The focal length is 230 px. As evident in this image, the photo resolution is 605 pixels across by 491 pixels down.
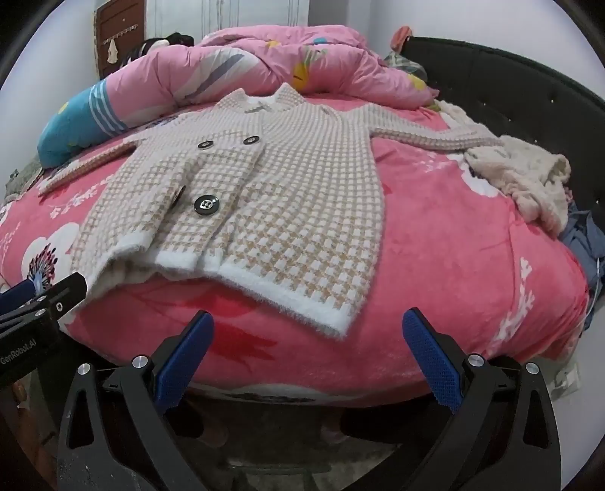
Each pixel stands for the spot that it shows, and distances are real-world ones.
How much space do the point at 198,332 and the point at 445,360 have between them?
0.106 metres

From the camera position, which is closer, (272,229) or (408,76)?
(272,229)

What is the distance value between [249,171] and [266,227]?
102mm

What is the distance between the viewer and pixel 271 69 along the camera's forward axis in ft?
1.997

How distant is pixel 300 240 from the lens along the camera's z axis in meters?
0.214

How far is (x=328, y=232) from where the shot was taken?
0.231m

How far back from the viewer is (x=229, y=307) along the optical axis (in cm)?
18.8

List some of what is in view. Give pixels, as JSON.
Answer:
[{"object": "black headboard", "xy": [510, 87]}, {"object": "cream knit garment", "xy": [529, 172]}]

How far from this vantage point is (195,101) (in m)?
0.643

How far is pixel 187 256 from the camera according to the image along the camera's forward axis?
17.5cm

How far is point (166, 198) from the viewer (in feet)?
0.697

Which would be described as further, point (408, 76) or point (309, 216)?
point (408, 76)

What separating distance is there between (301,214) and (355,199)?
0.077 meters

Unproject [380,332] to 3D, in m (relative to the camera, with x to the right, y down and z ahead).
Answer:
(0.065, 0.070, 0.191)

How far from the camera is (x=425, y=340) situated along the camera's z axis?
8.7cm

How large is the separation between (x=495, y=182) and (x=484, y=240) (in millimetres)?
210

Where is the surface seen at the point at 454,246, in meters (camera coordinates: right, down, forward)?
(0.173, -0.008, 0.236)

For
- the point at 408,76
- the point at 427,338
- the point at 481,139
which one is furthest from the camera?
the point at 408,76
